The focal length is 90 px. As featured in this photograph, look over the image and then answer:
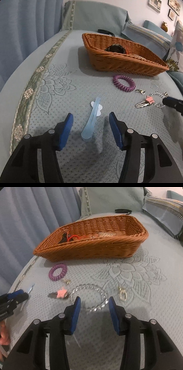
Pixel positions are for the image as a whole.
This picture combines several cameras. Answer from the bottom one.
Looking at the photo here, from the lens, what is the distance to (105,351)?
82 millimetres

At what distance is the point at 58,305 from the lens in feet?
0.484

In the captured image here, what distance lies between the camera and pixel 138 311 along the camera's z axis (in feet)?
0.347

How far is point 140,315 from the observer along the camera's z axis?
0.101m

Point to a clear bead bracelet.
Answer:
[91, 296]

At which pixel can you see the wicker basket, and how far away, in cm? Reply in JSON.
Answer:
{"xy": [95, 250], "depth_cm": 16.7}

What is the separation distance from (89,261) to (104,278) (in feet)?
0.212

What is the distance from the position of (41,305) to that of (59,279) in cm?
7.2

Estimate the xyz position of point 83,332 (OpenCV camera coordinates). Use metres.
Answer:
(-0.013, 0.077, 0.108)

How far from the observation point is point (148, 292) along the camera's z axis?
4.65 inches

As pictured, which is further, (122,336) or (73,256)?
(73,256)

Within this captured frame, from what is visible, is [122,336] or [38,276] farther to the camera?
[38,276]

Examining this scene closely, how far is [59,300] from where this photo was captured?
15.5 centimetres

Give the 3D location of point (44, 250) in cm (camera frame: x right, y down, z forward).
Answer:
(-11.2, -6.7, 17.7)

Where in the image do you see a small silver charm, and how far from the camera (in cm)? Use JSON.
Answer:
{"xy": [66, 280], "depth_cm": 17.9}

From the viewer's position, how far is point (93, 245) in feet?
0.501

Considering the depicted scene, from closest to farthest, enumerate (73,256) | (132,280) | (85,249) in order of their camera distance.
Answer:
(132,280) → (85,249) → (73,256)

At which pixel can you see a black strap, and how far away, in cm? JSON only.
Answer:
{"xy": [123, 211], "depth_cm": 63.3}

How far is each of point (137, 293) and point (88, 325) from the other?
0.300 feet

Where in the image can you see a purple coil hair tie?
(58, 274)

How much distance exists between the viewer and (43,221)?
48.4cm

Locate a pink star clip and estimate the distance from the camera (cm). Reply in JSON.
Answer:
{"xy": [61, 294], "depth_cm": 15.0}

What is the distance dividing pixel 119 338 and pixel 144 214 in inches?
36.30
